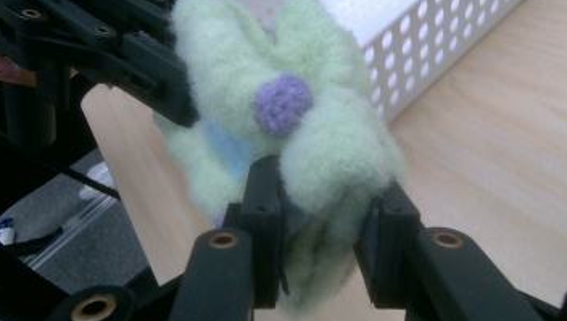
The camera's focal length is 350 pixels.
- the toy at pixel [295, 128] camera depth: 0.084 m.
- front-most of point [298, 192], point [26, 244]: Point [298, 192].
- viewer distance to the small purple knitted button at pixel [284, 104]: 0.083 m.
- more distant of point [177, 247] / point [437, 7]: Point [177, 247].
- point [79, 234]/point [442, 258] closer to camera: Point [442, 258].
